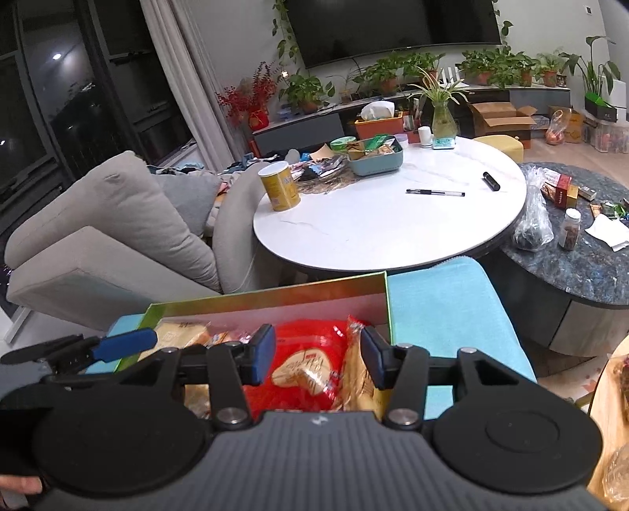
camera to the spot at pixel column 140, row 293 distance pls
About 438 mm.
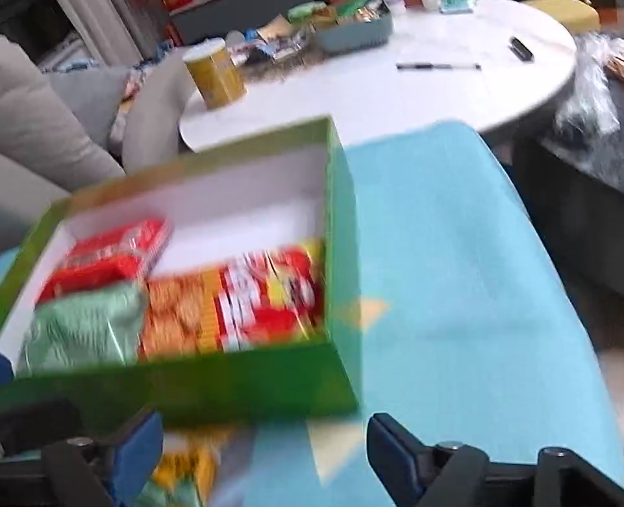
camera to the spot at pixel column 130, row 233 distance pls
About 380 mm.
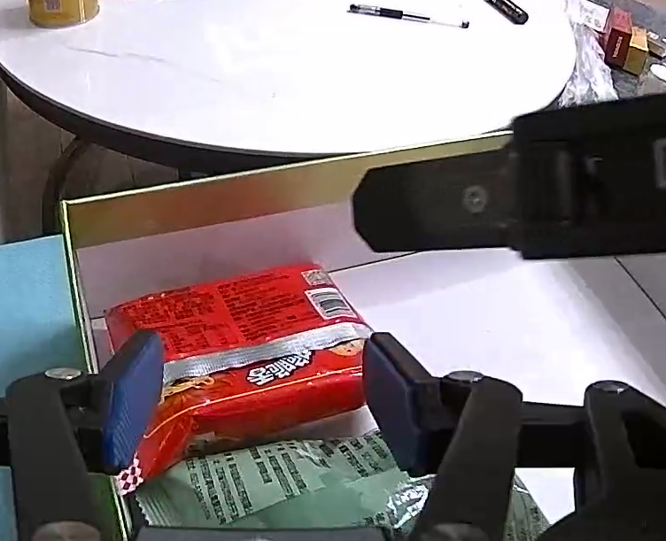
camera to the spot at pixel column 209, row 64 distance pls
About 611 mm.
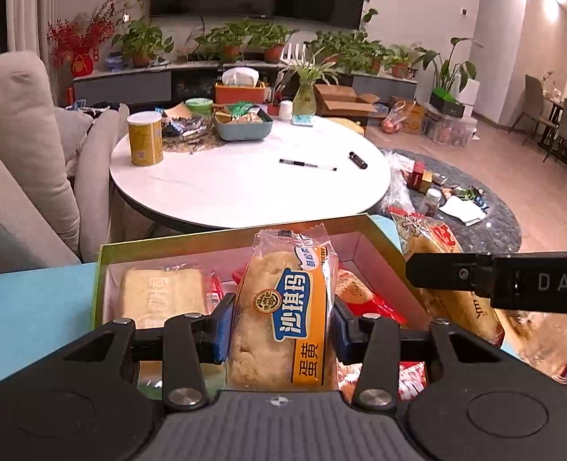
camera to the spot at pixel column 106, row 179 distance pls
About 643 mm.
